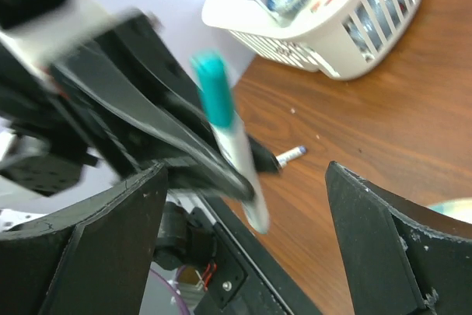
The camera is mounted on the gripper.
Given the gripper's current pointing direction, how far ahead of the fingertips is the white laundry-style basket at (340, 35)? It's 288 mm.
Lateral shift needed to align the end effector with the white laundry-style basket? Around 128 mm right.
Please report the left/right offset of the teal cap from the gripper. Just about 11 mm left.
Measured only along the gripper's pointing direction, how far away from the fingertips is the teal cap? It's 6 mm.
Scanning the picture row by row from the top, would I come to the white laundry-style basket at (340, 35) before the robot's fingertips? Yes.
